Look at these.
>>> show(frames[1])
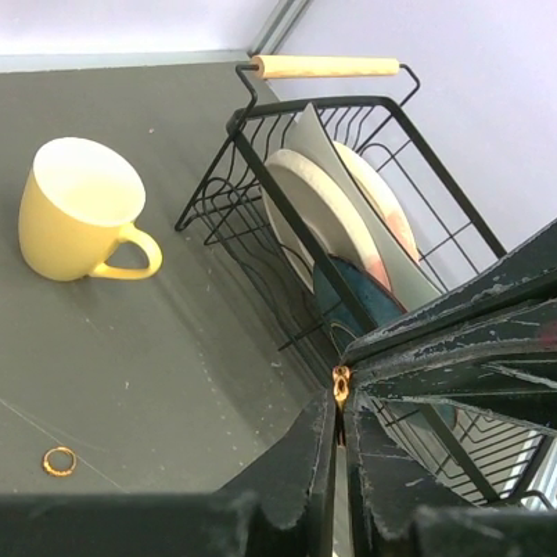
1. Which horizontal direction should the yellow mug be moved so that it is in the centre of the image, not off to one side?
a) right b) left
a) right
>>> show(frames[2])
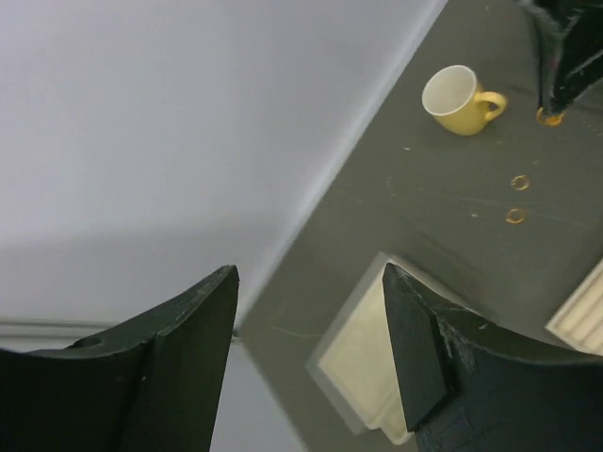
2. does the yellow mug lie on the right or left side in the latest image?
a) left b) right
b) right
